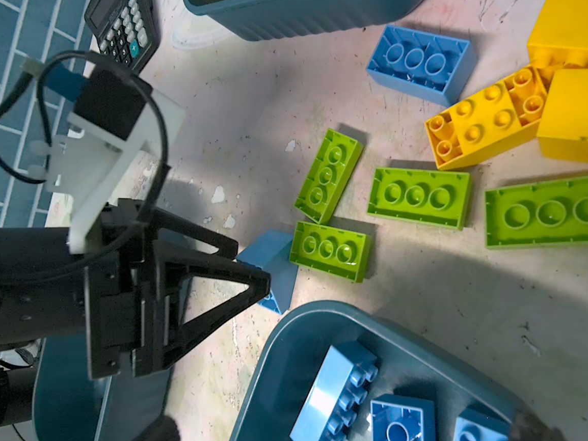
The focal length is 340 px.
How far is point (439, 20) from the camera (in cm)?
24.0
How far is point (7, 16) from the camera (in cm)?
58.4
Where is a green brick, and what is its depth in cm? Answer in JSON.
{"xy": [327, 249], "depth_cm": 25.5}
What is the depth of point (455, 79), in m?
0.207
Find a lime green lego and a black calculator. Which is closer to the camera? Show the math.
Lime green lego: pixel (579, 211), depth ~ 17.2 cm
Black calculator: pixel (120, 20), depth ~ 50.7 cm
Comparison: 17.2 < 50.7
Closer: lime green lego
